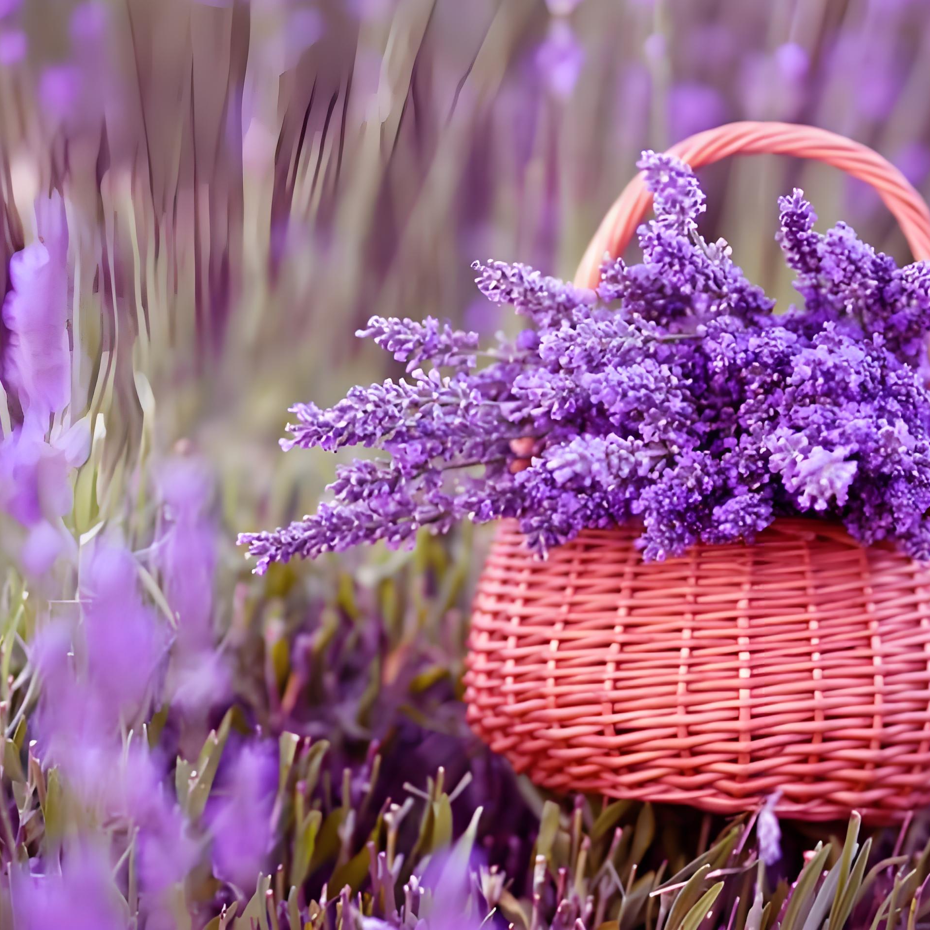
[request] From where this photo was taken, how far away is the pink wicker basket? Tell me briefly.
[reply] Close to 50.4 cm.
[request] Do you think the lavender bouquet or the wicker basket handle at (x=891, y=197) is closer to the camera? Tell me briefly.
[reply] The lavender bouquet.
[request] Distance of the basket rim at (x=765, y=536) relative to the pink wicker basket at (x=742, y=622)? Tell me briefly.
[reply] About 3.8 cm apart.
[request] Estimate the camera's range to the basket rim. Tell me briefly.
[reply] The camera is 51.8 cm from the basket rim.
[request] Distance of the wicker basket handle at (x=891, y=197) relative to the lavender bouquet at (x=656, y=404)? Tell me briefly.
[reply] Estimated: 16.9 cm.
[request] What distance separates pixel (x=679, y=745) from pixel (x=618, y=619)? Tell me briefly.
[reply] I'd say 5.6 cm.
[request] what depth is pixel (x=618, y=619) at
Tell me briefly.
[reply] About 51.6 cm from the camera.
